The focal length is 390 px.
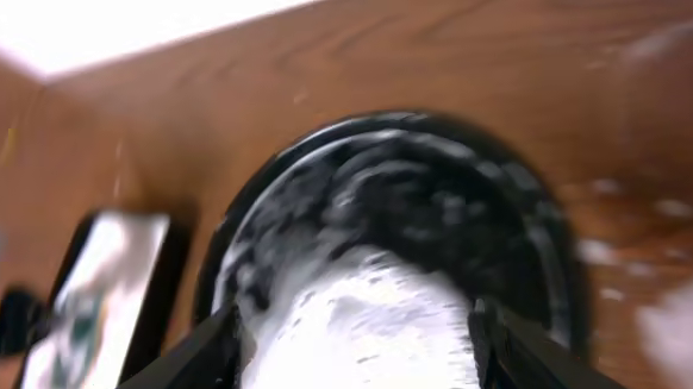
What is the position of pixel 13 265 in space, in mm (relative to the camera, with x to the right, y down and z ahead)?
(-560, 120, 648)

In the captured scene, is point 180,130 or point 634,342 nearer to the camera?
point 634,342

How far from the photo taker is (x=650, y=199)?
0.908 ft

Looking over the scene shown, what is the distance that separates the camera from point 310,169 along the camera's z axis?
16.77 inches

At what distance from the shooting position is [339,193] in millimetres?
397

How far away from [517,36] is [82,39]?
74.6 cm

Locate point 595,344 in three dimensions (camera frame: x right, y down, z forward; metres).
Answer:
(0.170, 0.102, 0.261)

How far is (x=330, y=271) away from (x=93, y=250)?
0.34 meters

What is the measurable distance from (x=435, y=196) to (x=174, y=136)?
41.3cm

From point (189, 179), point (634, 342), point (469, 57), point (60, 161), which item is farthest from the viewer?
point (60, 161)

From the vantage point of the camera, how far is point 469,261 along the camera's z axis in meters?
0.32

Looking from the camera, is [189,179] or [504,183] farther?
[189,179]

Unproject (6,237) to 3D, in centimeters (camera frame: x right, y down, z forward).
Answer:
(-61.4, 7.7, 69.5)

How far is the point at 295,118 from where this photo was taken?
1.542 feet

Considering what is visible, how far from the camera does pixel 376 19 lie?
46.8cm

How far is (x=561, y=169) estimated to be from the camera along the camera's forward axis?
12.28 inches

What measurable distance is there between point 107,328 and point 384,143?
1.244 ft

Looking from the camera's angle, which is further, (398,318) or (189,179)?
(189,179)

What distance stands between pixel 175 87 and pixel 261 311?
414 mm

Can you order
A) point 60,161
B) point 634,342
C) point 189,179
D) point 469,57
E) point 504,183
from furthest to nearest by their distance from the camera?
point 60,161 > point 189,179 > point 469,57 > point 504,183 > point 634,342

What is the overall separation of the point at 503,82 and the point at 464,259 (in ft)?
0.57

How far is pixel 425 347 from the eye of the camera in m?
0.31

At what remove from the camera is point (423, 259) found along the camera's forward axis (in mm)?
333
